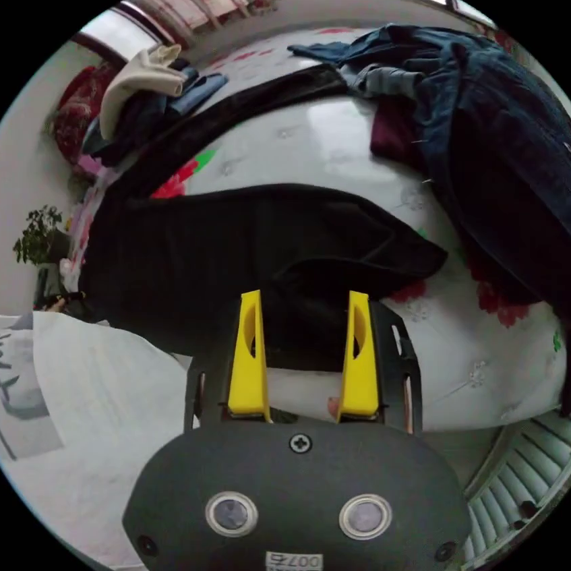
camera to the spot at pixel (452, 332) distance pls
It's 0.147m away.
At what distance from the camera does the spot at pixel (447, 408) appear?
The depth is 0.130m.
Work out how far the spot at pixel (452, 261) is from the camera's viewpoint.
Around 0.160m.
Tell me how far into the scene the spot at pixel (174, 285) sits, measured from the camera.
0.265m, roughly.
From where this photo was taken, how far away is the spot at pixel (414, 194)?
Maybe 0.184m.
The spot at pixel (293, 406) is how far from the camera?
Roughly 0.192m.
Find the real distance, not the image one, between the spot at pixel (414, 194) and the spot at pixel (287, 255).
The distance is about 0.176m.
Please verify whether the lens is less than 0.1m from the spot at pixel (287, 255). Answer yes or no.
no
